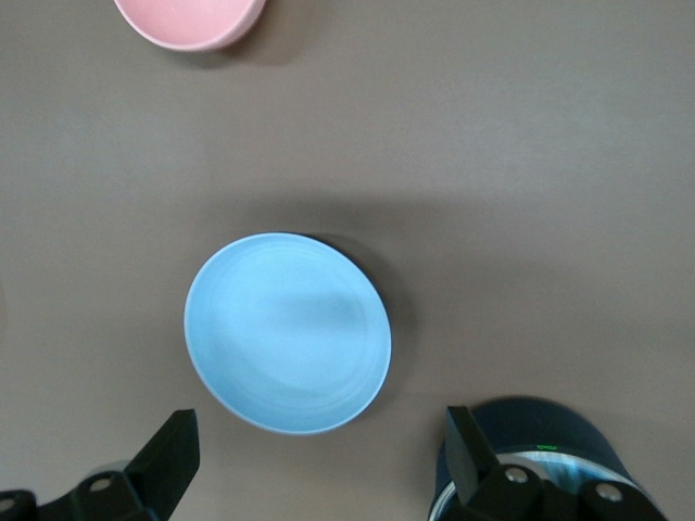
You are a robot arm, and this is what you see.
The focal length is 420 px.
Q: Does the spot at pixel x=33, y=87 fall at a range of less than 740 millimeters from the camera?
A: yes
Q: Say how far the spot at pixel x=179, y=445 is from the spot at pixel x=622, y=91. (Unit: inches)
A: 15 inches
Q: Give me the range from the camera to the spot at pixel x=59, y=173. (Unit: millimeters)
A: 443 millimeters
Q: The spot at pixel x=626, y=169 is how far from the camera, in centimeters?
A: 32 centimeters
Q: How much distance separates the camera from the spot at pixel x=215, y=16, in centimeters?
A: 36 centimeters
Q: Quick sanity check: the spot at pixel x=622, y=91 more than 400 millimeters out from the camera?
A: no
